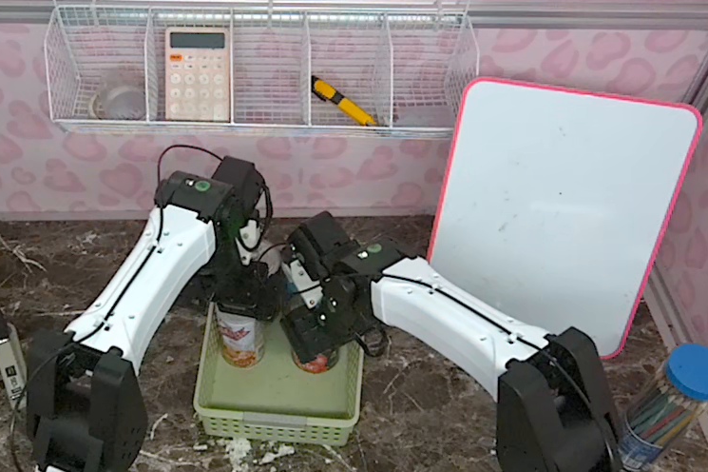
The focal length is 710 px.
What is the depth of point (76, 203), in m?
1.259
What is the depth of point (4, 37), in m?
1.024
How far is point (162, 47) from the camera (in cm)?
97.0
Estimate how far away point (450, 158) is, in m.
0.921
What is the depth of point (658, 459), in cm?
91.0
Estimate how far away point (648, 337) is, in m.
1.067
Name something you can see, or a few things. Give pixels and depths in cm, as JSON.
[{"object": "blue lid pencil jar", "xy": [698, 374], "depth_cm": 79.6}, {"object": "pink calculator", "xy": [198, 57], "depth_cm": 96.5}, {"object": "clear tape roll", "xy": [128, 104], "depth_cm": 99.2}, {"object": "yellow black utility knife", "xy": [323, 91], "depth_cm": 100.7}]
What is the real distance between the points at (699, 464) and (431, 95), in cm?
61.7
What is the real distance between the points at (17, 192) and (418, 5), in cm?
73.1
